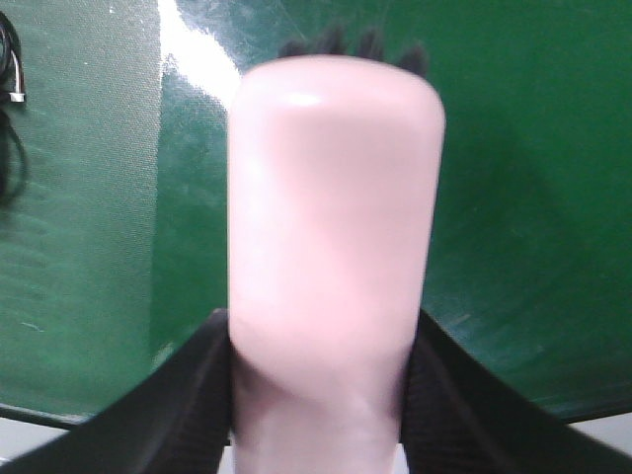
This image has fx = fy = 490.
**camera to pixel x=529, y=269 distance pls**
It's about 0.248m away.

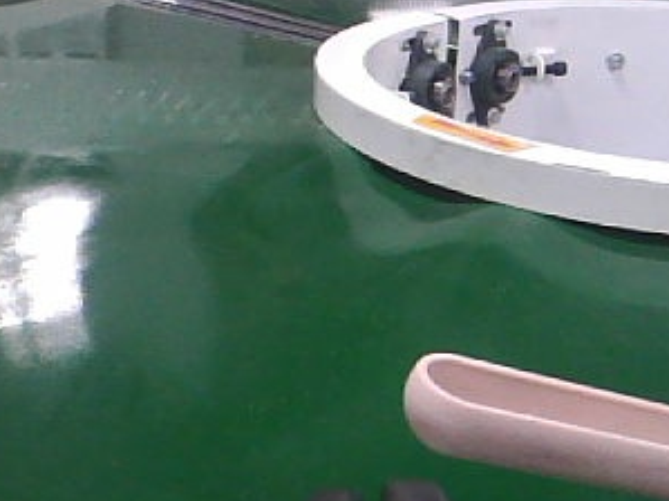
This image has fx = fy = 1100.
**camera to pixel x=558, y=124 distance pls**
It's about 1.167m away.

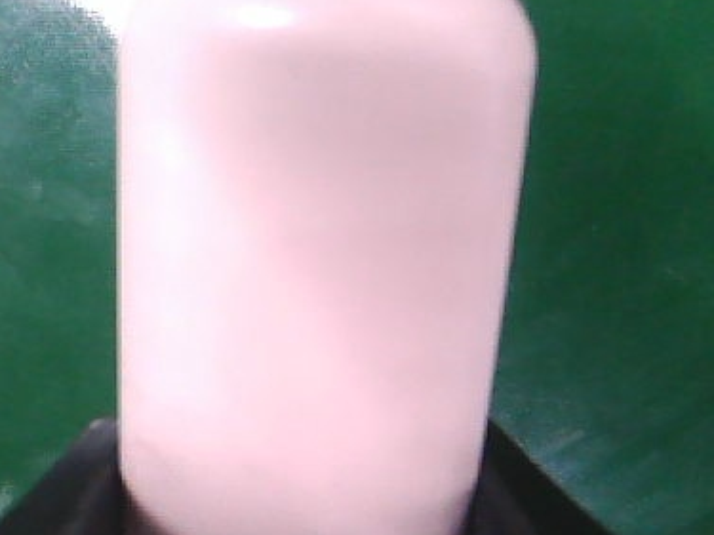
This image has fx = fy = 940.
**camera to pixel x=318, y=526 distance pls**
It's about 0.091m away.

